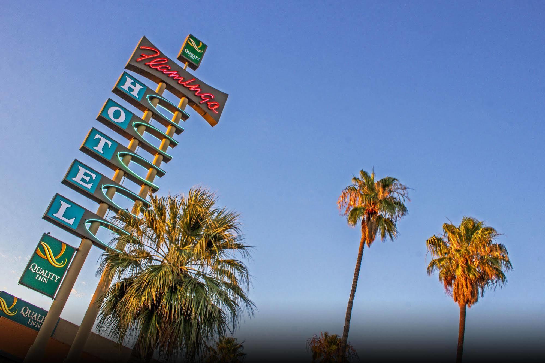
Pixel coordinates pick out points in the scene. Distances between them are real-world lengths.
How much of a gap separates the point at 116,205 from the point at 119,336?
808 cm

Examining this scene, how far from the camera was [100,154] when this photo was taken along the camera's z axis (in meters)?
18.5

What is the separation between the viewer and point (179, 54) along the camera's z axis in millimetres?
24484

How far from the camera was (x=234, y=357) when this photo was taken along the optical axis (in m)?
26.2

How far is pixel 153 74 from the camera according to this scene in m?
22.4

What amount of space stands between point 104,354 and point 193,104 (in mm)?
15458

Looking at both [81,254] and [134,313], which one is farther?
[81,254]

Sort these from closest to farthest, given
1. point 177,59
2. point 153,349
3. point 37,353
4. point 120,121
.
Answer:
point 153,349 → point 37,353 → point 120,121 → point 177,59

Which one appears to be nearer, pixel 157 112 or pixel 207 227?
pixel 207 227

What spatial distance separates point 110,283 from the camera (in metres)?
12.1

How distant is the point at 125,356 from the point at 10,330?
6.32m

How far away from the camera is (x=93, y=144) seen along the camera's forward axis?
18.5 metres

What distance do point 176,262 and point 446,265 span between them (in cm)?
1667

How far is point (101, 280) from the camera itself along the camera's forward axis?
15.1 meters

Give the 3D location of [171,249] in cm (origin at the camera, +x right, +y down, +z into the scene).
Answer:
(-293, 197, 1209)

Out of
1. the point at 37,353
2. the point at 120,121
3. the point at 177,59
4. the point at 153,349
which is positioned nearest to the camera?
the point at 153,349

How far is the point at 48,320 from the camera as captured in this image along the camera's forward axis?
15.2 meters

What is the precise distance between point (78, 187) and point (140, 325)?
849cm

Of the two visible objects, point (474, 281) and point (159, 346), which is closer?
point (159, 346)

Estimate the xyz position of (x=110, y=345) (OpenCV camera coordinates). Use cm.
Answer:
(-960, 976, 2480)

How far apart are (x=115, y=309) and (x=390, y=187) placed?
52.4 feet

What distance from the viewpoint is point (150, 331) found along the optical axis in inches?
432

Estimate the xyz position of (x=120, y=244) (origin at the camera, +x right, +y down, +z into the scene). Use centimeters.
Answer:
(-447, 184, 1230)
